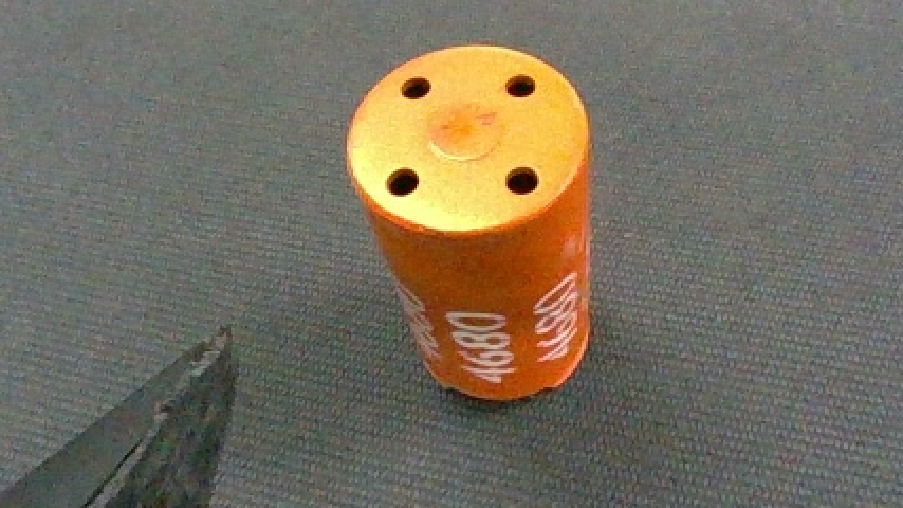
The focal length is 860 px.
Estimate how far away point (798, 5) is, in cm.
29.5
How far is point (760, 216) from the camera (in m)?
0.241
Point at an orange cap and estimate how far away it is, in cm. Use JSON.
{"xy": [474, 216], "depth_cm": 15.1}
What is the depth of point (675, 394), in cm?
21.0
